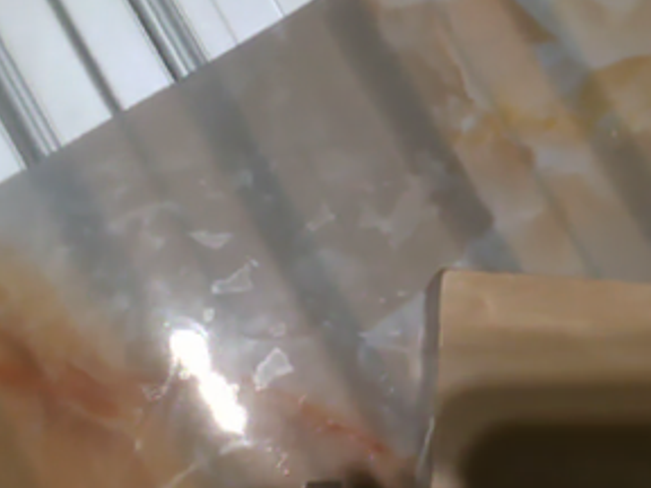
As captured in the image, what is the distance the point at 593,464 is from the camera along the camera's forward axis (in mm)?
208

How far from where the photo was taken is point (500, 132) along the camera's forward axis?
0.911 feet

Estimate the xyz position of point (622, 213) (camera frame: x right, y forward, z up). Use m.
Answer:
(0.081, 0.274, 0.008)

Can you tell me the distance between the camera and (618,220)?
0.273 metres

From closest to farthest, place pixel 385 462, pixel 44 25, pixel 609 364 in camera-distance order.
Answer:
1. pixel 609 364
2. pixel 385 462
3. pixel 44 25

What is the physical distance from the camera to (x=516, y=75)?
28.0cm

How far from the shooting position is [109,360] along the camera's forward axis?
0.887ft

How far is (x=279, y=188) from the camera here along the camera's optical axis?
277 mm

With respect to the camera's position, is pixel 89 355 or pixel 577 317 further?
pixel 89 355

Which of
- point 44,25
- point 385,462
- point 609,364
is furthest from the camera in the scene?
point 44,25

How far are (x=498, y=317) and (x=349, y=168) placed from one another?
0.079m

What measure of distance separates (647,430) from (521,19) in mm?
126

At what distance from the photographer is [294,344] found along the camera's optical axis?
0.886 feet

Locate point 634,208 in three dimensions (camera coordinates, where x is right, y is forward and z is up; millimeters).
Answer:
(84, 274, 10)

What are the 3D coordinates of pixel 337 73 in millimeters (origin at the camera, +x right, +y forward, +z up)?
(3, 281, 47)

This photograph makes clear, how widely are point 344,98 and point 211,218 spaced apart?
0.049 metres

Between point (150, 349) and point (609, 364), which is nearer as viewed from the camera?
point (609, 364)

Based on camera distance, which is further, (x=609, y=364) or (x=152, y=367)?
(x=152, y=367)

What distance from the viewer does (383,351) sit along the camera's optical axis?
26.9 centimetres

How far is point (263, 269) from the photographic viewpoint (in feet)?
0.896

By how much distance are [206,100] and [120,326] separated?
6.5cm

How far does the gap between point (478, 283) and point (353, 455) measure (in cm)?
7.3

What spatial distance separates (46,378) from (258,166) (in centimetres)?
7.8
